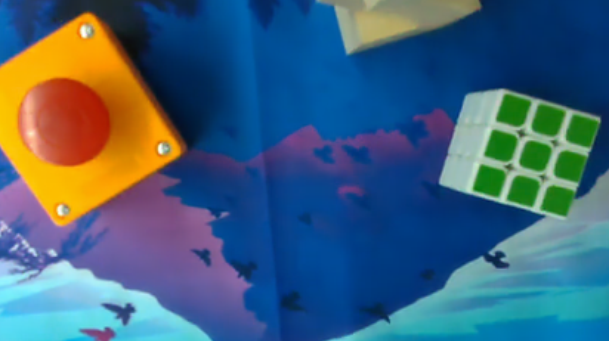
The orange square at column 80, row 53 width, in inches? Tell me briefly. The real-world width of the orange square at column 80, row 53 is close to 2.9in.
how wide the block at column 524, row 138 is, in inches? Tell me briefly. The physical width of the block at column 524, row 138 comes out to 2.9in.
